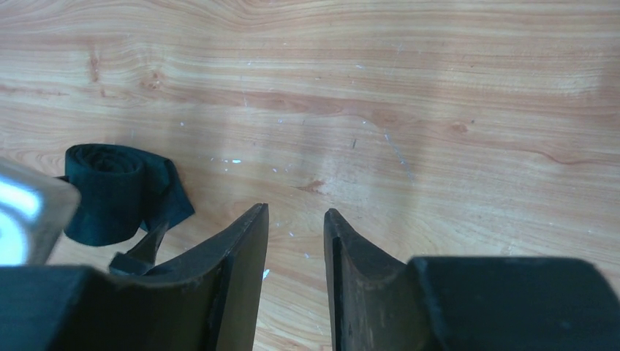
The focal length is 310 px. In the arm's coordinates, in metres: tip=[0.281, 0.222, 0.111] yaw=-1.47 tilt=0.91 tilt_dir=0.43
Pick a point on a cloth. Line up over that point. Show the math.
Cloth: pixel (126, 180)
Spot straight below the gripper: (348, 193)
Error right in the picture: about -0.179 m
Error up in the picture: about 0.008 m
Picture right, in the arm's axes = (cos(yaw), sin(yaw)) = (cos(-1.47), sin(-1.47)) = (0.101, -0.995)
Picture up, in the arm's axes = (-sin(yaw), cos(yaw)) = (0.995, 0.101)
Move = error right * picture right + error up * picture up = -0.179 * (0.101, -0.995) + 0.008 * (0.995, 0.101) = (-0.010, 0.179) m
Goal = tip + move = (0.281, 0.222) + (-0.010, 0.179) = (0.271, 0.401) m
Length of the move = sqrt((-0.010)^2 + 0.179^2) = 0.179 m
Lined up before moving (within 0.02 m)? 0.179 >= 0.02, so no
